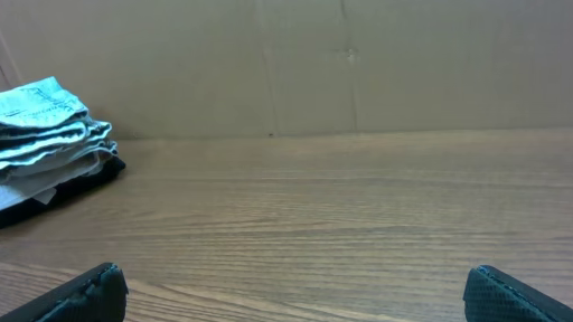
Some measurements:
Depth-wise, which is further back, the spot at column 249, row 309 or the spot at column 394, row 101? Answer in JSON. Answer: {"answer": "spot at column 394, row 101"}
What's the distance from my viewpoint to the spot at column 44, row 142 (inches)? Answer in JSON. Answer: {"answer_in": 20.8}
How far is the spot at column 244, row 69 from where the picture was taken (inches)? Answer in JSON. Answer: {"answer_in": 26.1}
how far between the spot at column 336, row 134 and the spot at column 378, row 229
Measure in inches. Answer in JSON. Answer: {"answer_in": 11.3}
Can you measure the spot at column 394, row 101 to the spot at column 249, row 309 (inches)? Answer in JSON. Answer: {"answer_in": 16.3}
